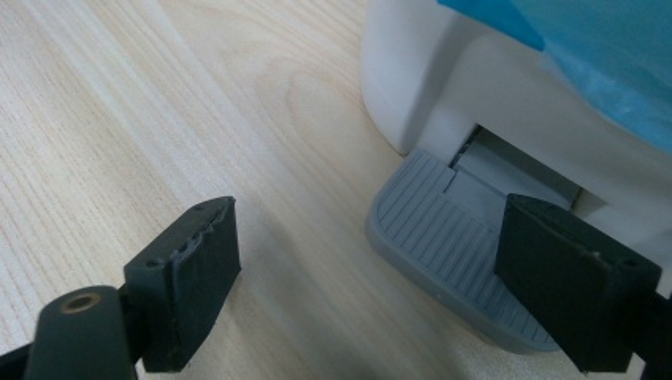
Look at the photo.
Tell me the distance between the camera and the spot at column 414, row 361. Use mm. Answer in a sentence.
The distance from the camera to the spot at column 414, row 361 is 99 mm.

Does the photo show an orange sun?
nope

Is a ribbed grey foot pedal in the frame?
yep

I want to know how far the spot at column 512, row 132 is from the spot at column 623, row 167. Use mm. Answer in a sentence.
Taking depth into account, the spot at column 512, row 132 and the spot at column 623, row 167 are 27 mm apart.

